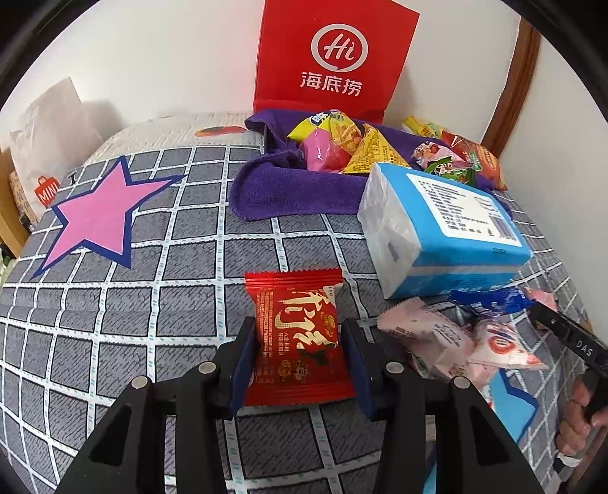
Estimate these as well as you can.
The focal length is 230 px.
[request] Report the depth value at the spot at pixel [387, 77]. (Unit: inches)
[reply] The depth is 10.5 inches.
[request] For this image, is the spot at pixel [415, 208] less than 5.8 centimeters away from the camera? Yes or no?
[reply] No.
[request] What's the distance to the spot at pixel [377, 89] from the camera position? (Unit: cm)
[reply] Approximately 28.7 centimeters.
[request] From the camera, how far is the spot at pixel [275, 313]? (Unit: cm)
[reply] Estimated at 11.0 centimeters.
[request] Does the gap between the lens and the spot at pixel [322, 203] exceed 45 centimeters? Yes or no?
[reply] No.
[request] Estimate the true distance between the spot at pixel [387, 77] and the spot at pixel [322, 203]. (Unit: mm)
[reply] Approximately 292 millimeters.
